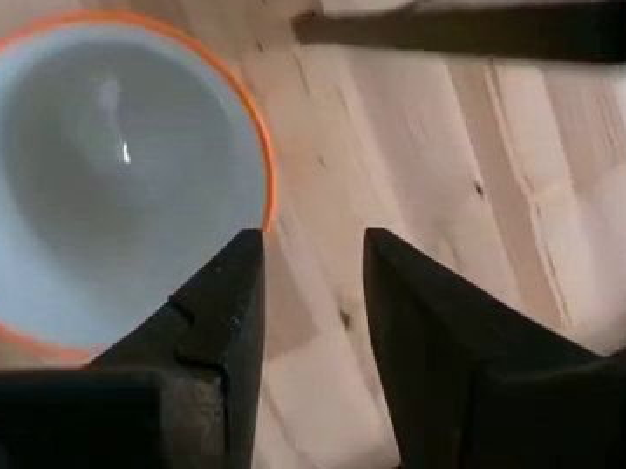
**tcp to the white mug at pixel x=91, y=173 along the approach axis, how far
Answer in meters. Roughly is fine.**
0.12 meters along the approach axis.

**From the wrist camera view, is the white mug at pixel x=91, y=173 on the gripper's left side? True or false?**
true

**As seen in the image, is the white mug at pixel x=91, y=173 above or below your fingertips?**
The white mug at pixel x=91, y=173 appears above the fingertips in the image.

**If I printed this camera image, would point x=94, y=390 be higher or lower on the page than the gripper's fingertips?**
In the camera image, point x=94, y=390 appears lower than the gripper's fingertips.

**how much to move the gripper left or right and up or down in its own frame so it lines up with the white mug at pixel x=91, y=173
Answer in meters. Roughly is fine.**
It's 0.08 meters to the left and 0.03 meters down in the gripper's frame.

